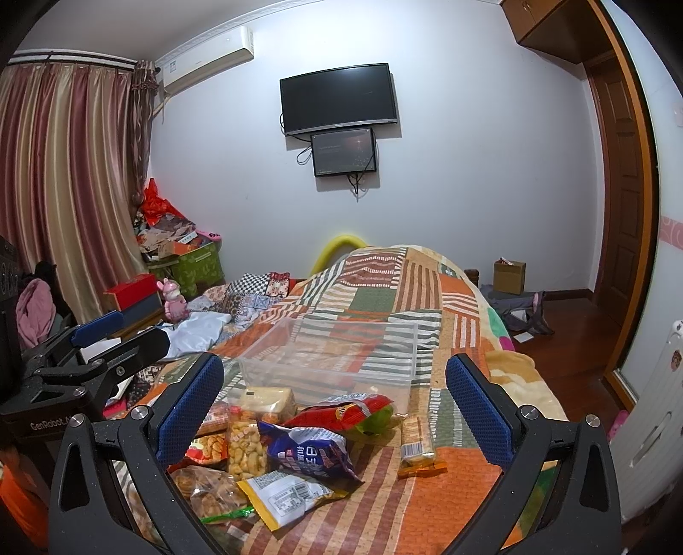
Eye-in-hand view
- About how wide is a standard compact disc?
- About 12 centimetres
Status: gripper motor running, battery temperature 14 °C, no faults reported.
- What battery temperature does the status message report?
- The battery temperature is reported as 14 °C.
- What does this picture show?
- A robot gripper reaches over a bed with a patchwork-style cover, where packaged snacks lie in front of a clear plastic bin in a bedroom.
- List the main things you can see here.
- Bed, snack packets, clear plastic bin, gripper, curtains, screens, air conditioner, door
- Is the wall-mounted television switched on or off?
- Switched off
- Ranking the point @ [416, 440] and point [402, 255] by distance from the camera, which comes out farther?
- Point [402, 255].
